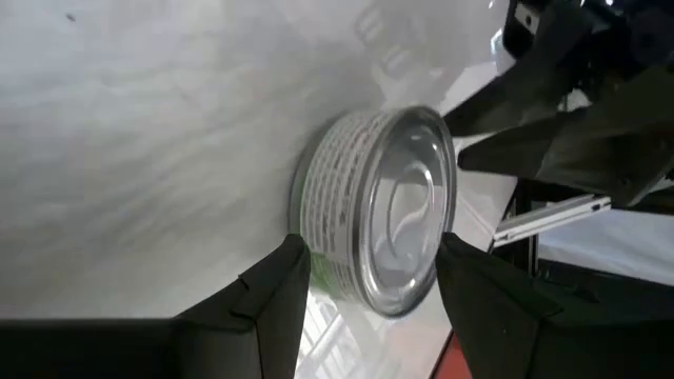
measured depth of the green-label tuna can = 117 millimetres
shift to point the gripper at the green-label tuna can = right by 1 millimetre / up by 14 millimetres
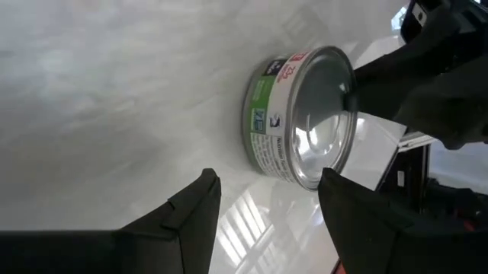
measured depth of the green-label tuna can = 132 millimetres
shift to point the gripper at the green-label tuna can = right by 18 millimetres / up by 16 millimetres
